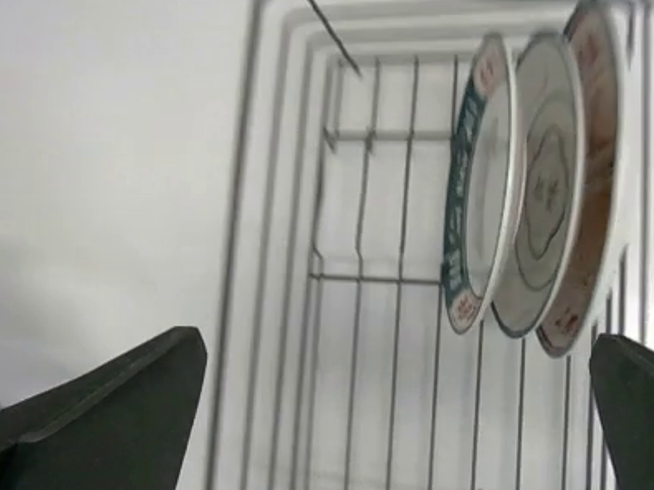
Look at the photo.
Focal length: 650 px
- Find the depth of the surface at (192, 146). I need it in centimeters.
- About 53.7 cm
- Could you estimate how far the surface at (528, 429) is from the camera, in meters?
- About 0.426 m
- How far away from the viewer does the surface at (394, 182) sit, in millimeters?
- About 478 mm
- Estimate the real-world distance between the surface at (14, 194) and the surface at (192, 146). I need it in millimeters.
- About 172 mm
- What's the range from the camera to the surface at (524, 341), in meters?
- About 0.430 m
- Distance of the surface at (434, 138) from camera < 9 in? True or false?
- False
